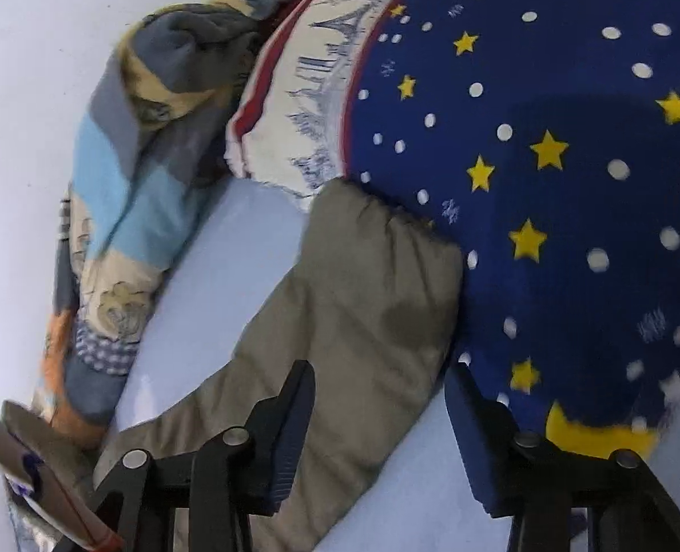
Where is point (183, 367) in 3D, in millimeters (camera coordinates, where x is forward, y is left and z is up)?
(360, 179, -102)

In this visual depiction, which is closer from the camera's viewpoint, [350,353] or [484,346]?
[484,346]

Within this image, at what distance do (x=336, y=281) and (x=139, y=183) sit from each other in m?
0.347

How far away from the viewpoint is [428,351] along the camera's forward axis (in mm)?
165

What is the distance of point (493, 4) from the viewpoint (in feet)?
0.424

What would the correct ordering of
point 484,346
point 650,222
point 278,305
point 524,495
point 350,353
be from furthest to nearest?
point 278,305 > point 350,353 > point 484,346 > point 650,222 > point 524,495

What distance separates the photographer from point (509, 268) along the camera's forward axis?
0.433 ft

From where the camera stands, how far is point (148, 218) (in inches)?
16.46

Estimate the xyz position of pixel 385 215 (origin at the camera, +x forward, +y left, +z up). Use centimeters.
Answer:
(18.9, -2.4, 3.3)

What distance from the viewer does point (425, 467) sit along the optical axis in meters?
0.161

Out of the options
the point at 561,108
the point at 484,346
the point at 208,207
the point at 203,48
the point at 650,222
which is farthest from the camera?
the point at 208,207

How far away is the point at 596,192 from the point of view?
98 mm

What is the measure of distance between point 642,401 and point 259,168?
15.68 inches

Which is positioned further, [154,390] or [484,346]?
[154,390]

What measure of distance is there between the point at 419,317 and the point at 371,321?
30 mm

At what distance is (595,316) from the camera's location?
102 millimetres

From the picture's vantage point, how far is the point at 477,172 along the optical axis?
14.0cm

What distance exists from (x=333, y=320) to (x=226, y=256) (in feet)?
0.791

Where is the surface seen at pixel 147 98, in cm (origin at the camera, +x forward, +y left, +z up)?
(34.7, 24.4, 21.7)

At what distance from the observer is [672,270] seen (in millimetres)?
77

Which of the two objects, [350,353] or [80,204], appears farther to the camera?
[80,204]

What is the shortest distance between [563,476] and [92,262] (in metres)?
0.573

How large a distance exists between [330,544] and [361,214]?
200mm
